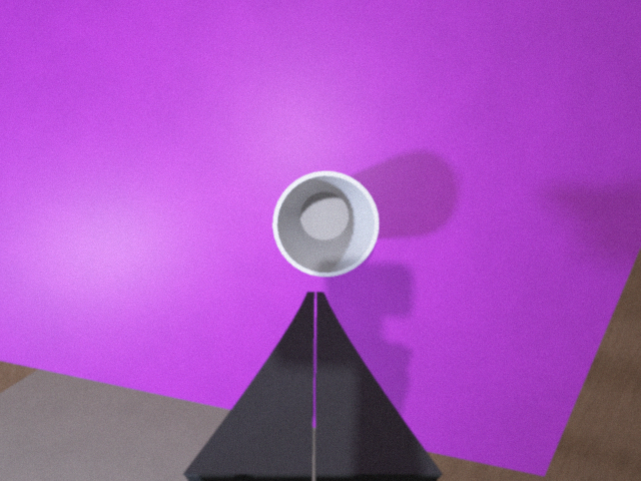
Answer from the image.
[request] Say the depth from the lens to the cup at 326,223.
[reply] Around 30.7 cm.
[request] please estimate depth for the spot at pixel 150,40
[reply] 28.3 cm.
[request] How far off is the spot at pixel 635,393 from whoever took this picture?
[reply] The camera is 107.7 cm from the spot at pixel 635,393.
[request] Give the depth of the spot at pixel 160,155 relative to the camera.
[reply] Somewhere near 30.0 cm.
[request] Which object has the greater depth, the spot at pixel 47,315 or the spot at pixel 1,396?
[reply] The spot at pixel 1,396, by depth.
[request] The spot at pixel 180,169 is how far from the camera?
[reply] The camera is 30.2 cm from the spot at pixel 180,169.
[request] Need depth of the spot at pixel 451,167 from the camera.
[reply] About 30.2 cm.
